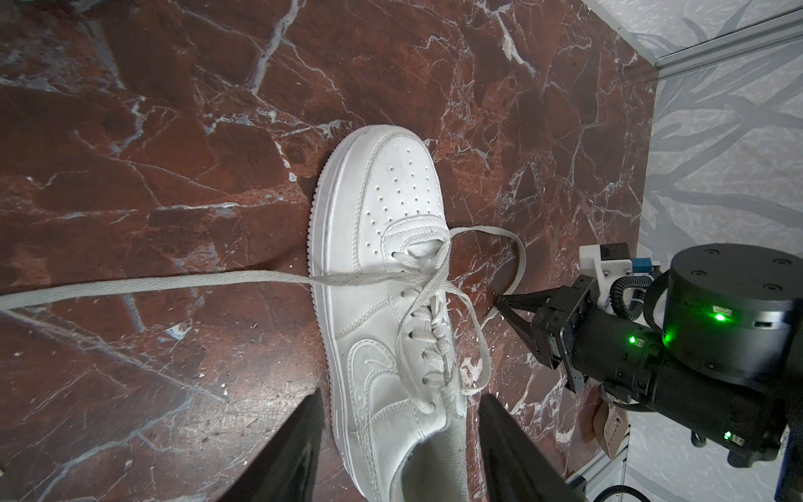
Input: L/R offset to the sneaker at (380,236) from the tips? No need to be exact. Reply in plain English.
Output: Probably 0.01 metres to the left.
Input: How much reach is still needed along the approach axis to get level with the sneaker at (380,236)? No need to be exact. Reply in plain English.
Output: Something like 0.11 metres.
